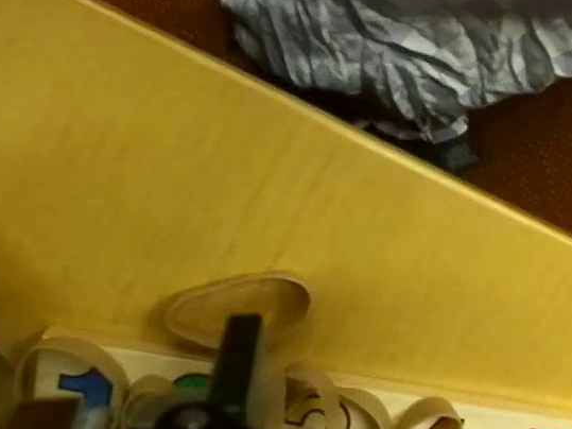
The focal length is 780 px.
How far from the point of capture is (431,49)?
1.256 ft

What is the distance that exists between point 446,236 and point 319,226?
0.047 metres

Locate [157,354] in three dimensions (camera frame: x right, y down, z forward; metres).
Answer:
(-0.047, 0.051, 0.288)

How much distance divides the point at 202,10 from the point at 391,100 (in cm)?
19.5

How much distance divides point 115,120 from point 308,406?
12.5cm

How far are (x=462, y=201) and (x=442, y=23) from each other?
11.8 cm

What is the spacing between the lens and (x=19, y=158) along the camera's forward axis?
286 mm

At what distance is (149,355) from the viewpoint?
0.938ft

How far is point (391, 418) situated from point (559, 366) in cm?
7.0

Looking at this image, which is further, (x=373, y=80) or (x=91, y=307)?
(x=373, y=80)

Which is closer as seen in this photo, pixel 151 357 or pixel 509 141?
pixel 151 357

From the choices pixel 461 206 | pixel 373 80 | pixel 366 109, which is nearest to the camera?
pixel 461 206

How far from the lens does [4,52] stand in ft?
0.920

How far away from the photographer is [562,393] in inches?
11.72

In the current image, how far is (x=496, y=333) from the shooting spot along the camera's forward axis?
29.2 cm

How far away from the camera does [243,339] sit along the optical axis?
0.147 metres

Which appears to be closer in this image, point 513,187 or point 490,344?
point 490,344

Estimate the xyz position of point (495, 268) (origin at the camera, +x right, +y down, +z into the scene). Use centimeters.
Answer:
(7.9, 2.0, 28.7)

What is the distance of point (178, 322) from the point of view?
0.293 meters

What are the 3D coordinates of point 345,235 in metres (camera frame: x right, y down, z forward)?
(0.022, 0.008, 0.286)

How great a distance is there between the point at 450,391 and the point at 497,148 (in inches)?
8.09

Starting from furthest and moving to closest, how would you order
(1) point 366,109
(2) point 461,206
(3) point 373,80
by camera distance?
(1) point 366,109 → (3) point 373,80 → (2) point 461,206

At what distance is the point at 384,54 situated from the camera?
1.309ft
